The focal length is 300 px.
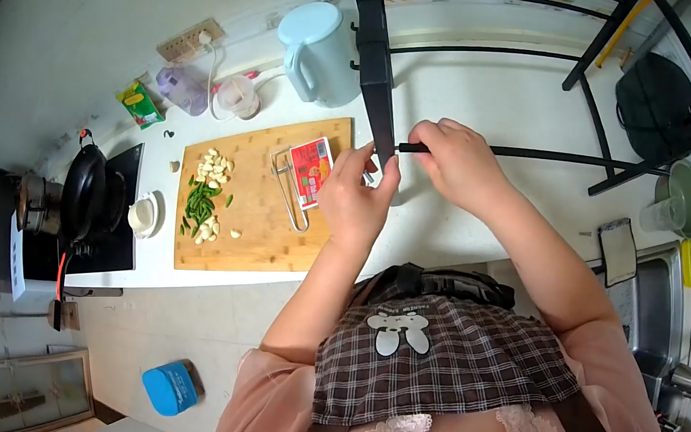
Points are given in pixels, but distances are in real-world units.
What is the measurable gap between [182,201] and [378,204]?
62.9 centimetres

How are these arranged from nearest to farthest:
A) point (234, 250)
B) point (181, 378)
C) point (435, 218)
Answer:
point (435, 218) < point (234, 250) < point (181, 378)

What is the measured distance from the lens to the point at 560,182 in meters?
0.575

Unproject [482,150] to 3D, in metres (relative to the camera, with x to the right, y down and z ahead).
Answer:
(0.139, -0.069, 0.281)

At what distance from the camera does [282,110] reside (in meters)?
0.716

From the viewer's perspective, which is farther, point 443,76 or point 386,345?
point 443,76

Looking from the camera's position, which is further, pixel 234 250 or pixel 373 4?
pixel 234 250

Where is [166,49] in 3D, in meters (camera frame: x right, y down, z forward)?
(-0.500, -0.450, 0.607)

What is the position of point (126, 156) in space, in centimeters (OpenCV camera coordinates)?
(-74.7, -20.8, 79.4)

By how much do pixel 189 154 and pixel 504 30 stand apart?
935 millimetres

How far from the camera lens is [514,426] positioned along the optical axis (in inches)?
5.90

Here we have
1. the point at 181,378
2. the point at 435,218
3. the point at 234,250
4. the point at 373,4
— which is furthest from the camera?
the point at 181,378

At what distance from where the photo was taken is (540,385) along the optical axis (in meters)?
0.178

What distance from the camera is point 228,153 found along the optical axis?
2.360 feet

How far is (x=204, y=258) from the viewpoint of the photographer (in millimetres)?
688

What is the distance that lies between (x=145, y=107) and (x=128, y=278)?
547 mm

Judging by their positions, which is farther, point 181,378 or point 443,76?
point 181,378

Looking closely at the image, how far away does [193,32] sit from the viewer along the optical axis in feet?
1.908

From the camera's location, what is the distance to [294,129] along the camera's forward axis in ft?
2.283

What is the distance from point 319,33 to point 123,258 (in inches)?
34.08

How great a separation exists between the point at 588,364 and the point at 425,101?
0.635 m

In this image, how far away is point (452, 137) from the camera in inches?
10.92

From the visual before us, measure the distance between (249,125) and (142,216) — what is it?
16.19 inches
